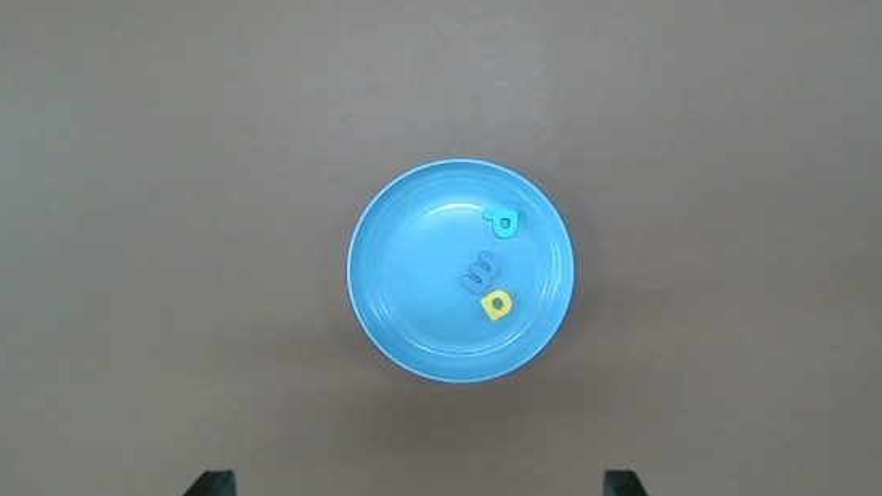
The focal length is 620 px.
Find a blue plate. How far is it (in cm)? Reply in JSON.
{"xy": [461, 257], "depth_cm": 56.1}
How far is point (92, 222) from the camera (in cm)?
55.9
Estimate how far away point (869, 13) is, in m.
0.543
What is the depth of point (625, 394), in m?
0.580
